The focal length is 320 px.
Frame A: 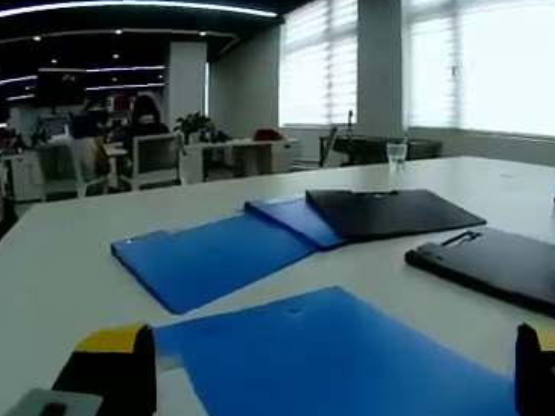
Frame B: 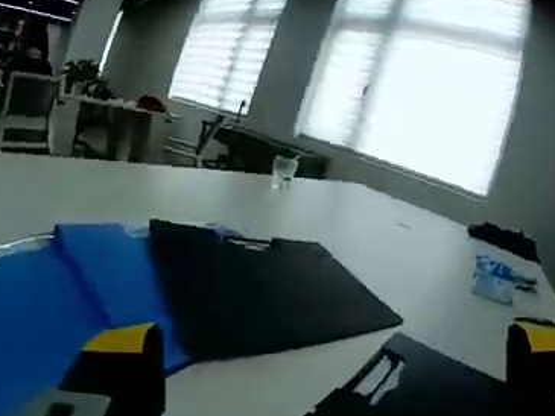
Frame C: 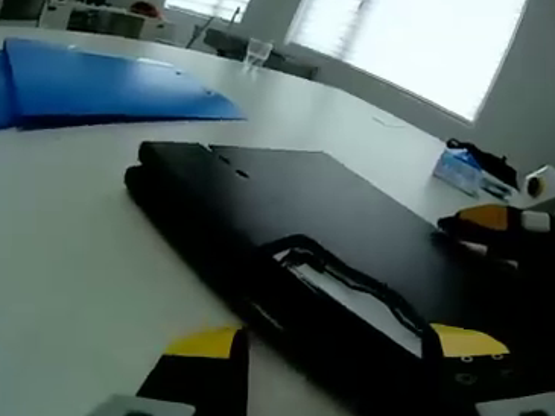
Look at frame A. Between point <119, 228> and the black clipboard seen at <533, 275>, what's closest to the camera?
The black clipboard seen at <533, 275>.
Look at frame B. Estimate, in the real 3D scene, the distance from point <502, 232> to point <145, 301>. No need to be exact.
About 156 centimeters.
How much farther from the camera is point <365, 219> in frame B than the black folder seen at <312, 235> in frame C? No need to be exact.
86 centimeters.
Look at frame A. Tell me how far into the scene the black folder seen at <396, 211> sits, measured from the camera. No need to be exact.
About 63 centimeters.
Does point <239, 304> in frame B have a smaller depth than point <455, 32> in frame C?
Yes.
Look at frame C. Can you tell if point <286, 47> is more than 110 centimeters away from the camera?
Yes.
